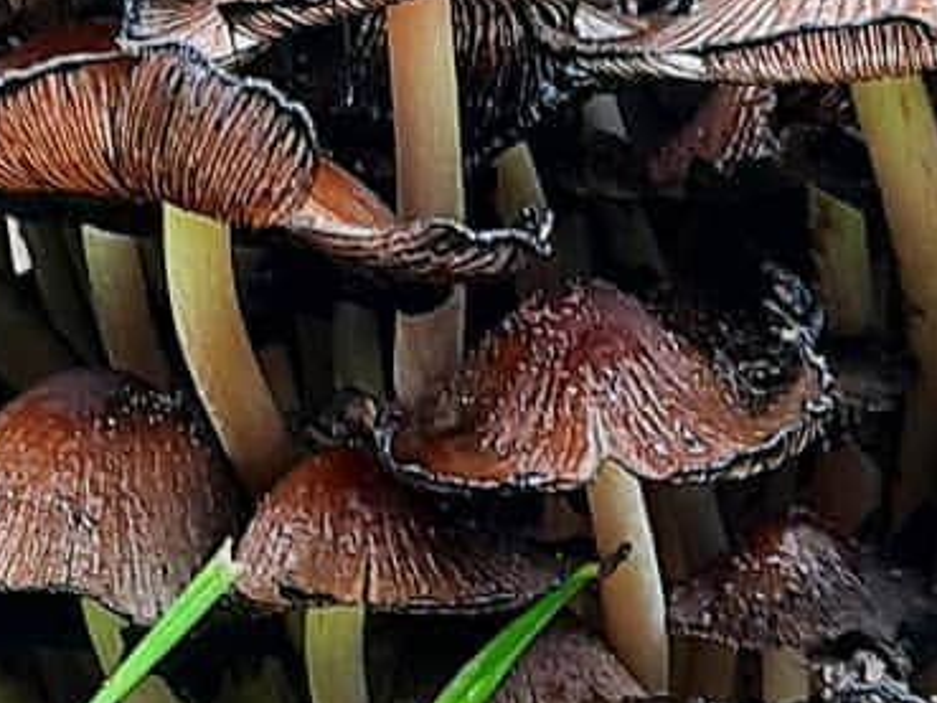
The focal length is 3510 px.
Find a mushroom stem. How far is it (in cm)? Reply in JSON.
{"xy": [923, 270], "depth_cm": 31.4}
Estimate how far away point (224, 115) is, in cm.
27.6
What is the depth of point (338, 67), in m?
0.309
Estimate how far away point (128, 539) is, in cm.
29.0
